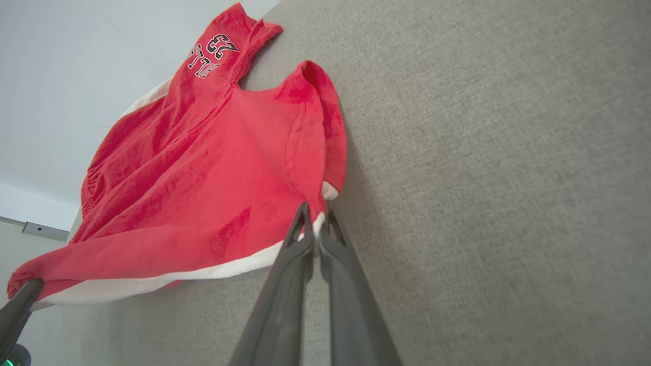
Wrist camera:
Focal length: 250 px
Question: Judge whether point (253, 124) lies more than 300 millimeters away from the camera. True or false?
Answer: False.

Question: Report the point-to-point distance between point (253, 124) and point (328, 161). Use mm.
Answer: Roughly 75 millimeters.

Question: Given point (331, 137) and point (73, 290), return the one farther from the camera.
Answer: Point (73, 290).

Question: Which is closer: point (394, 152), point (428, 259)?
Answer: Point (428, 259).

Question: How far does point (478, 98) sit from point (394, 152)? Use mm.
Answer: Roughly 50 millimeters.

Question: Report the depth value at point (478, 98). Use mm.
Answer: Roughly 126 millimeters.

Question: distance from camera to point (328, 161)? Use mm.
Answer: Roughly 153 millimeters.

